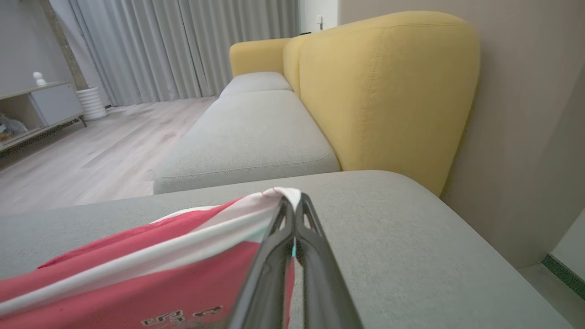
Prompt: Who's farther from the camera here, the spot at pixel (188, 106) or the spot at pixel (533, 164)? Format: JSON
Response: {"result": "spot at pixel (188, 106)"}

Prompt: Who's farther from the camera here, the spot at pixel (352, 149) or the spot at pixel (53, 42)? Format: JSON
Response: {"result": "spot at pixel (53, 42)"}

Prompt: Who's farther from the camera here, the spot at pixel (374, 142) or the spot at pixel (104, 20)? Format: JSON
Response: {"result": "spot at pixel (104, 20)"}

